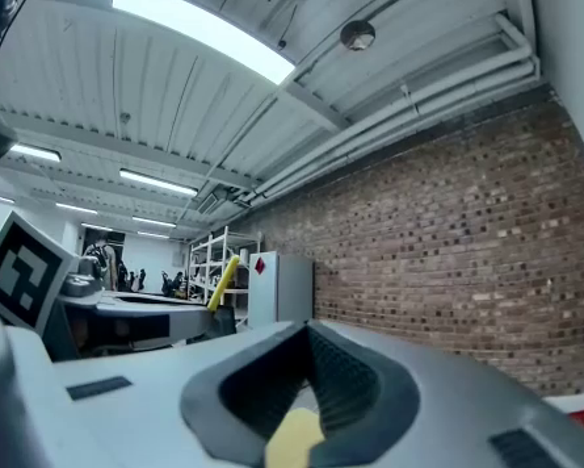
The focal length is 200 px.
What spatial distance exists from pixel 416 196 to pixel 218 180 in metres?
2.596

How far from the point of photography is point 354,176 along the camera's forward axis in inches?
76.83

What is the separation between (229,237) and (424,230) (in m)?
2.507

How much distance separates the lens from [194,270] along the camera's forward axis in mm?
4593

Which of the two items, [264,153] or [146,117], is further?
[264,153]

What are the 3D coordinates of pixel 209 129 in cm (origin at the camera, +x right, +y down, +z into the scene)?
(-96.8, -118.0, 203.2)

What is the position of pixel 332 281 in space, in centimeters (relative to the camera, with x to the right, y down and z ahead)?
(41.7, 50.2, 200.9)

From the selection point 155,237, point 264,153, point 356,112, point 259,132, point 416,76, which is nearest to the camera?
point 416,76

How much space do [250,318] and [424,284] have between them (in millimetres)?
1718

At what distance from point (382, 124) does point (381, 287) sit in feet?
4.550

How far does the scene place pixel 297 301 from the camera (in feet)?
6.481

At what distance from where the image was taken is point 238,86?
146.5cm

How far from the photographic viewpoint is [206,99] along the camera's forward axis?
5.224ft

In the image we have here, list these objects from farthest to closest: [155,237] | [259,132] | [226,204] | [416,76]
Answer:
[155,237] → [226,204] → [259,132] → [416,76]

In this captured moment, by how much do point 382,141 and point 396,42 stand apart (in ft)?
2.742

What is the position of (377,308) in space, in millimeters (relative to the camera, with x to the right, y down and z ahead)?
(726, 652, 1578)

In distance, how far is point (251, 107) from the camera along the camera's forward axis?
1717mm

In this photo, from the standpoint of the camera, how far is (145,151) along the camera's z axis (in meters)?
2.223

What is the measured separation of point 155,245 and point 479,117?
6.636 m

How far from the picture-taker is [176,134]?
6.827ft

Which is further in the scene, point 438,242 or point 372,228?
point 372,228

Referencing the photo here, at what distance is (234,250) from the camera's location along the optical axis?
11.738 ft

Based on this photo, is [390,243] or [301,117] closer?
[390,243]
